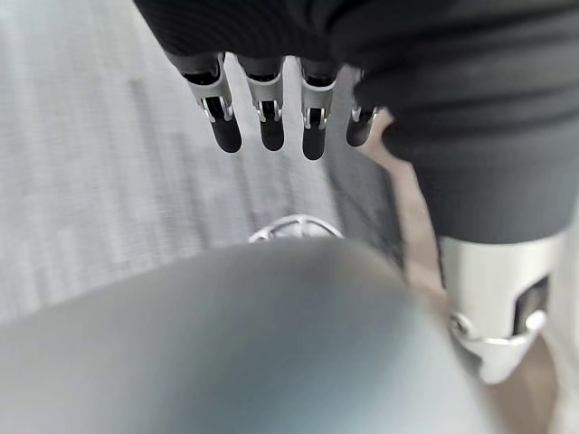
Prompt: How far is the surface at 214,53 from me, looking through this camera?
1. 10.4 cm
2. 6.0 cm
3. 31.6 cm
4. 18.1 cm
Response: 1

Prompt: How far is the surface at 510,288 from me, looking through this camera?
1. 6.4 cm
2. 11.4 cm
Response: 1

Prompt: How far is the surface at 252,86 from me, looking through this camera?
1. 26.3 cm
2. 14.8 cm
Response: 2

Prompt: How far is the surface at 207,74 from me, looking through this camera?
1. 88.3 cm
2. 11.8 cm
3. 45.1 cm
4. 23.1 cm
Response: 2

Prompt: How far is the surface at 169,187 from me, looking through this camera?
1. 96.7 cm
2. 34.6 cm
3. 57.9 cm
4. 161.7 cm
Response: 3

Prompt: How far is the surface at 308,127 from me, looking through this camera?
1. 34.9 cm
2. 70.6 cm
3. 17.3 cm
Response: 3

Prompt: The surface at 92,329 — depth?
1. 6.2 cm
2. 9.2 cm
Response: 2

